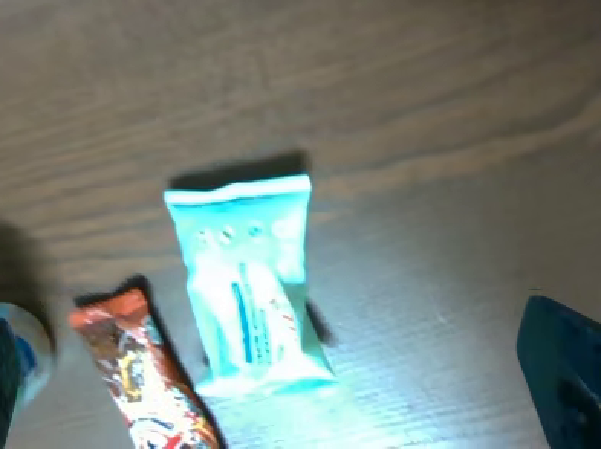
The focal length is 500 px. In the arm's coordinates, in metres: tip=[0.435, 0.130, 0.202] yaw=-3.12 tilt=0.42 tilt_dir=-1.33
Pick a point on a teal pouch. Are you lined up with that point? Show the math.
Teal pouch: at (240, 222)
Going straight down, the gripper lands at: (288, 228)
Gap right in the picture: about -0.027 m
Gap up in the picture: about 0.003 m
Picture right, in the arm's axes = (cos(yaw), sin(yaw)) = (cos(-3.12), sin(-3.12)) = (-1.000, -0.022)
Picture up, in the arm's axes = (-sin(yaw), cos(yaw)) = (0.022, -1.000)
Move = gap right * picture right + gap up * picture up = -0.027 * (-1.000, -0.022) + 0.003 * (0.022, -1.000) = (0.027, -0.002) m
Goal = tip + move = (0.435, 0.130) + (0.027, -0.002) = (0.462, 0.128) m
Length of the move = sqrt(0.027^2 + (-0.002)^2) = 0.027 m
Lined up (within 0.02 m)? 0.027 >= 0.02, so no
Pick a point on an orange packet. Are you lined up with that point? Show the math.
Orange packet: at (159, 403)
Going straight down, the gripper lands at: (288, 228)
Gap right in the picture: about -0.076 m
Gap up in the picture: about -0.110 m
Picture right, in the arm's axes = (cos(yaw), sin(yaw)) = (cos(-3.12), sin(-3.12)) = (-1.000, -0.022)
Picture up, in the arm's axes = (-sin(yaw), cos(yaw)) = (0.022, -1.000)
Move = gap right * picture right + gap up * picture up = -0.076 * (-1.000, -0.022) + (-0.110) * (0.022, -1.000) = (0.074, 0.112) m
Goal = tip + move = (0.435, 0.130) + (0.074, 0.112) = (0.509, 0.242) m
Length of the move = sqrt(0.074^2 + 0.112^2) = 0.134 m
Lined up (within 0.02 m)? 0.134 >= 0.02, so no
